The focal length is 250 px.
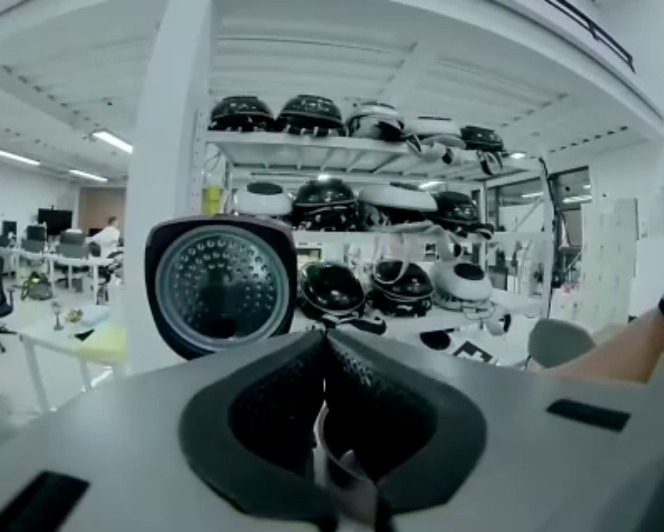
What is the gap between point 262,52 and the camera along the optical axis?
5.091ft

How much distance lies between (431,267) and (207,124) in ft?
4.87

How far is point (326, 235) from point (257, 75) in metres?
1.99

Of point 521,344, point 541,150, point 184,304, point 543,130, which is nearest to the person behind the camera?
point 184,304

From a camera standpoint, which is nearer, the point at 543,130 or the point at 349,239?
the point at 349,239

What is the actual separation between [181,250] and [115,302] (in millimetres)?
1537

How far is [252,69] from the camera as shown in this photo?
70.14 inches

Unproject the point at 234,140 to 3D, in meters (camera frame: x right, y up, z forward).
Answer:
(-0.424, 0.528, 0.942)

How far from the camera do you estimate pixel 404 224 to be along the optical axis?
110.9 cm

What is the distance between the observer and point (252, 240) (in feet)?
1.33

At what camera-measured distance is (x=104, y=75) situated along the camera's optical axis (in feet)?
4.79

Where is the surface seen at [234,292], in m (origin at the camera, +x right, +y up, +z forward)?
(-0.173, -0.051, 0.437)

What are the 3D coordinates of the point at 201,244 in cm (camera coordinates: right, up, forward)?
(-22.0, 3.1, 39.3)

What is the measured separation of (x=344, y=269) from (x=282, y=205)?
484mm

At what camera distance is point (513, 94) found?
1.98 meters

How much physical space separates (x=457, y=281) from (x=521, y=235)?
478mm

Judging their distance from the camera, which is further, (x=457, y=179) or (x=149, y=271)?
(x=457, y=179)

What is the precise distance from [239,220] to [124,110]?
3576 millimetres

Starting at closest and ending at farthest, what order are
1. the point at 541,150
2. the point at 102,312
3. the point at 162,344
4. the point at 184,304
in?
the point at 184,304 → the point at 162,344 → the point at 102,312 → the point at 541,150

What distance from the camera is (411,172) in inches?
66.20

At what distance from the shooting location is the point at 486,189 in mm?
1853

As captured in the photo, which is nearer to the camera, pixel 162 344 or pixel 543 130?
pixel 162 344

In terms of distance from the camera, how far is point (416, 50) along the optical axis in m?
1.50
